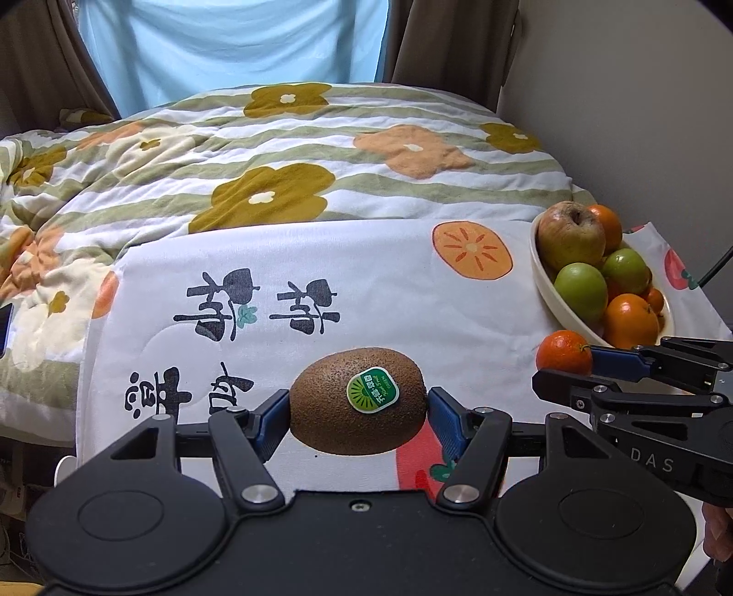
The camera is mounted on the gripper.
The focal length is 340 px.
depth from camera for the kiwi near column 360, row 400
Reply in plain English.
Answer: Seen from the camera, the kiwi near column 360, row 400 lies at a depth of 0.129 m.
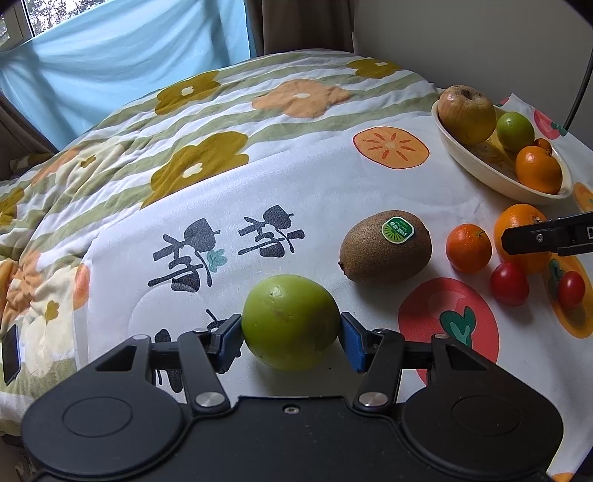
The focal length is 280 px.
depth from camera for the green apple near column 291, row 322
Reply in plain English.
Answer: Seen from the camera, the green apple near column 291, row 322 lies at a depth of 0.120 m.
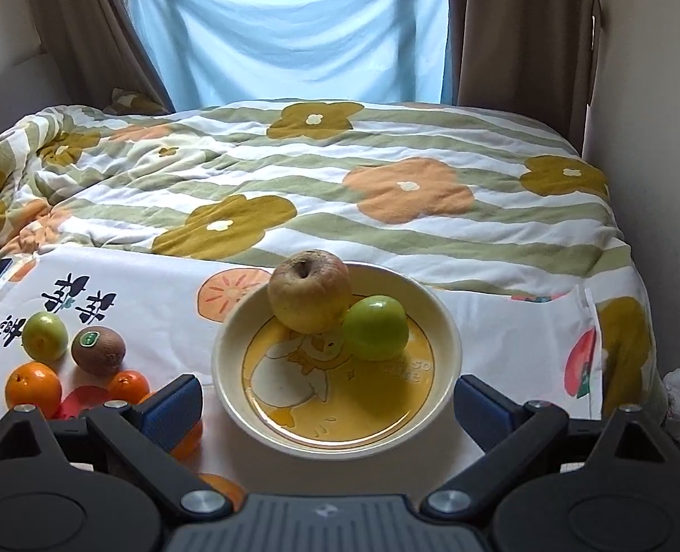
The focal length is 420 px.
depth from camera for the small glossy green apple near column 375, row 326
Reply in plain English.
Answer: Seen from the camera, the small glossy green apple near column 375, row 326 lies at a depth of 0.319 m.
